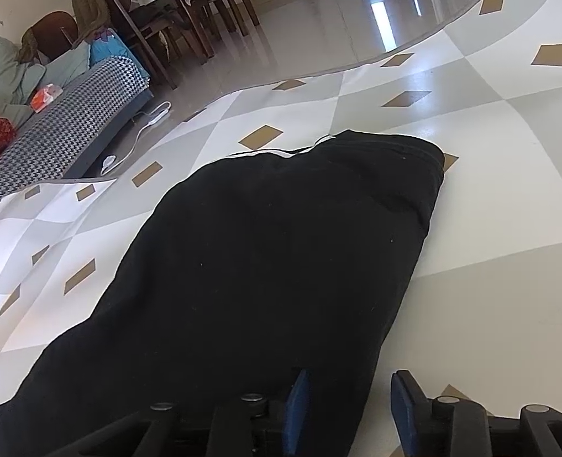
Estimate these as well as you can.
How far is the surface at column 135, row 13 from where the picture was taken?
Approximately 81.5 inches
I want to know how far the surface at column 137, row 340 is from the camera.
Approximately 7.3 inches
Estimate the camera's range to the surface at column 58, row 151.
Approximately 55.4 inches
Can you tell how far the surface at column 434, row 16 is from the camera?
Approximately 66.4 inches
